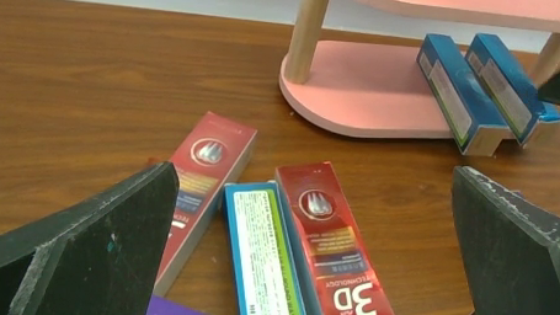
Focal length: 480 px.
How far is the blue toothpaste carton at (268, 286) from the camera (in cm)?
36.2
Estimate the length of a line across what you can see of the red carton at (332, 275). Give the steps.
Actual span ~ 6.0 cm
Opposite edges: (300, 283), (371, 266)
Span in the image = sqrt((371 - 300)**2 + (283 - 266)**2) = 73 px
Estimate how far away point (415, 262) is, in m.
0.462
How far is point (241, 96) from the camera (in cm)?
58.6
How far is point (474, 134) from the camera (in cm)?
54.0
